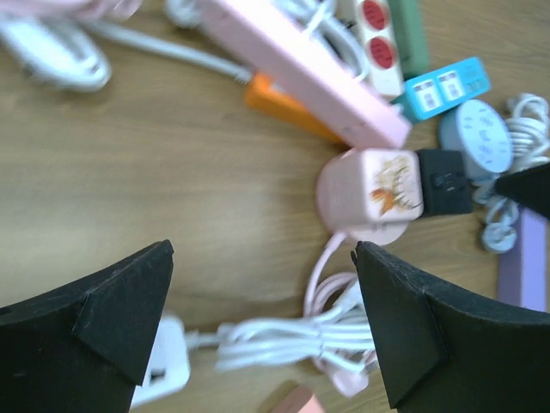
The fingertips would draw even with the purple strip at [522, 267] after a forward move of 125 mm.
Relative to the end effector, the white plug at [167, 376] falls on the left.
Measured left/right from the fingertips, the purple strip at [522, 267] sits 313 mm to the right.
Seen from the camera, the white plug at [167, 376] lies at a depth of 223 mm.
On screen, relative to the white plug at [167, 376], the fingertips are higher.
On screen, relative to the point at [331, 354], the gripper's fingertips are higher.
